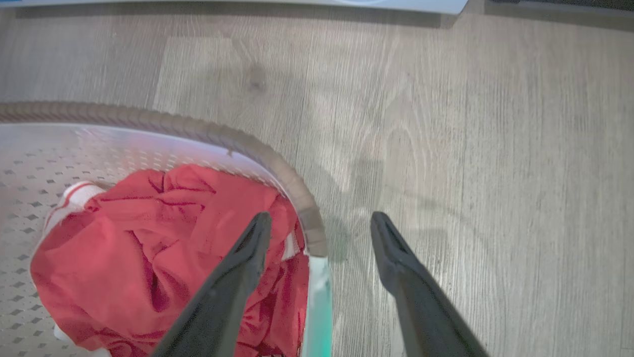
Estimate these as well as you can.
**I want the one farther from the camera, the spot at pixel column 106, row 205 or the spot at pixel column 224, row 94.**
the spot at pixel column 224, row 94

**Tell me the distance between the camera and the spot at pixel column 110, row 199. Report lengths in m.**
0.213 metres

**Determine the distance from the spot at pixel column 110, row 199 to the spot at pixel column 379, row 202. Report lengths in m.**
0.254 metres

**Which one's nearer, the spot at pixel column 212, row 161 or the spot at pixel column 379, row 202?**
the spot at pixel column 212, row 161

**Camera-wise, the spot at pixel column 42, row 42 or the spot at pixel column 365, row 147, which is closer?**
the spot at pixel column 365, row 147

